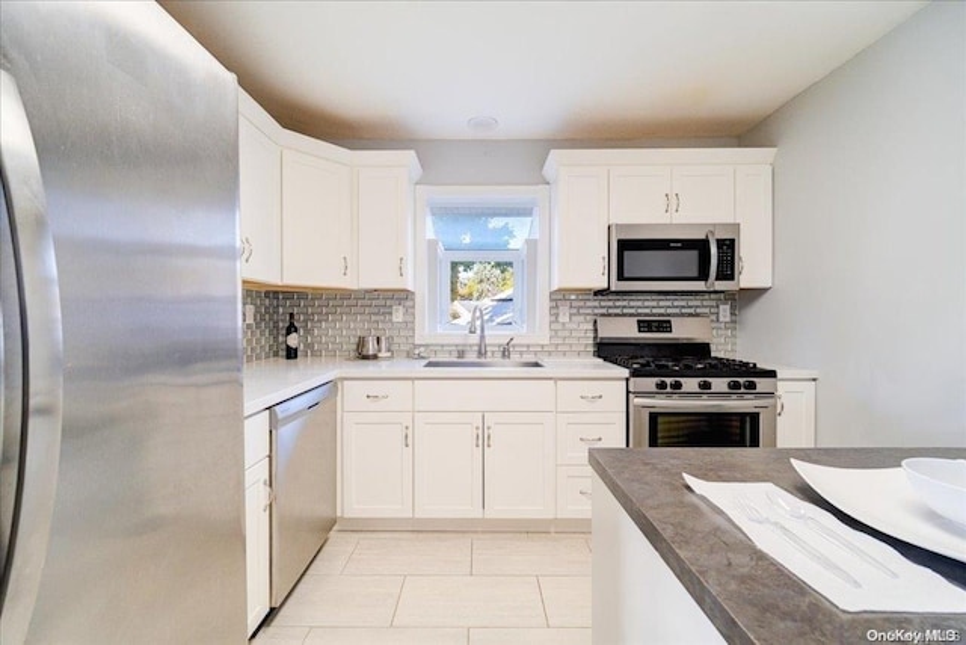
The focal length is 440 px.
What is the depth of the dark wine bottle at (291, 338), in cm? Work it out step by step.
Edges: (292, 311), (292, 359)
Physical span ≈ 31.7 cm
Span in the image = 359 − 311 = 48 px
Depth = focal length × physical span / span in the image = 440 × 31.7 / 48 = 290.6 cm
